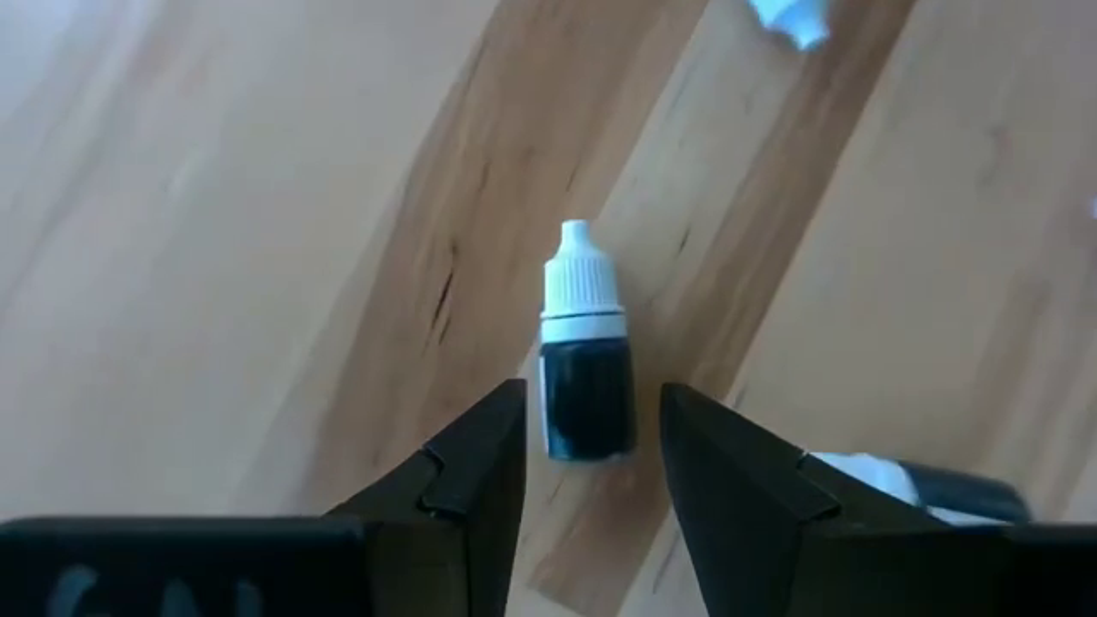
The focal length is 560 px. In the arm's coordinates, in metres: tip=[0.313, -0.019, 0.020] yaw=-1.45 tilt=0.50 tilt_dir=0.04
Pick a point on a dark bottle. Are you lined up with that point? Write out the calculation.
Dark bottle: pixel (588, 413)
Going straight down, the gripper lands at: (601, 411)
Gap right in the picture ~ -0.003 m
Gap up in the picture ~ -0.001 m
Picture right, in the arm's axes = (cos(yaw), sin(yaw)) = (cos(-1.45), sin(-1.45)) = (0.121, -0.993)
Picture up, in the arm's axes = (-sin(yaw), cos(yaw)) = (0.993, 0.121)
Move = gap right * picture right + gap up * picture up = -0.003 * (0.121, -0.993) + (-0.001) * (0.993, 0.121) = (-0.001, 0.003) m
New position = tip + move = (0.313, -0.019) + (-0.001, 0.003) = (0.312, -0.016) m
Distance to move = sqrt((-0.001)**2 + 0.003**2) = 0.003 m
Lined up (within 0.02 m)? 0.003 < 0.02, so yes
